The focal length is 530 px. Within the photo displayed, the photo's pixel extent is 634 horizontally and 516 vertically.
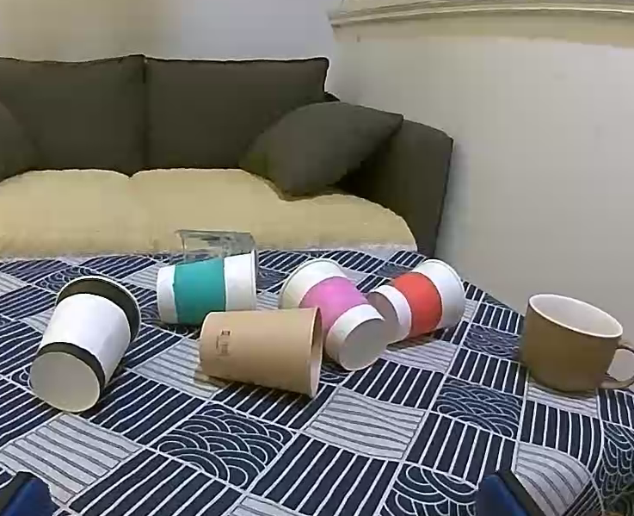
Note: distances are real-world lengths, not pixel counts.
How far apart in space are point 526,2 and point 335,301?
84.3 cm

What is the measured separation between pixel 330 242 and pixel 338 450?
0.765 metres

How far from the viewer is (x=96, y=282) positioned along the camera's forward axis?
390 mm

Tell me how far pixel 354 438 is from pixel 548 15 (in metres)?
0.922

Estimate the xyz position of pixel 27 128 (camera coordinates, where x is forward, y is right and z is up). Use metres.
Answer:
(1.217, -0.741, 0.361)

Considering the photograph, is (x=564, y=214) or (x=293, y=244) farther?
(x=293, y=244)

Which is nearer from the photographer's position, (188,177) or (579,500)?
(579,500)

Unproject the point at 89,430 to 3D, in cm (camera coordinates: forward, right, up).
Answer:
(32.3, -15.5, -11.5)

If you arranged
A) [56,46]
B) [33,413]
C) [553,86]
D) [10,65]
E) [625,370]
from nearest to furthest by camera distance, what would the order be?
1. [33,413]
2. [625,370]
3. [553,86]
4. [10,65]
5. [56,46]

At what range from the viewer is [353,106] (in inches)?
49.94

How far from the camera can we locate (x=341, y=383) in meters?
0.426

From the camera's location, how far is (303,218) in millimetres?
1083

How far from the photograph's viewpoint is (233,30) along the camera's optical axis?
1.575 meters

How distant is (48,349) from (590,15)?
3.220 ft

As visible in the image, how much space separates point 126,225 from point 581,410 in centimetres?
83.1

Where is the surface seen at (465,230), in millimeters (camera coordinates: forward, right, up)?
(1180, 339, 68)

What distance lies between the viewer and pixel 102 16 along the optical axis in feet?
4.614

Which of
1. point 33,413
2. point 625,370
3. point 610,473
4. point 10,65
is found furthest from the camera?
point 10,65

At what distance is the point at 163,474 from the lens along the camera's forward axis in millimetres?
290

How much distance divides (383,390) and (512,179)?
2.493 feet

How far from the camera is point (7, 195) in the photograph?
974 mm

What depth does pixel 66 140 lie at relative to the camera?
1.285 metres

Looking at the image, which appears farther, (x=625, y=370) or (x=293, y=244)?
(x=293, y=244)
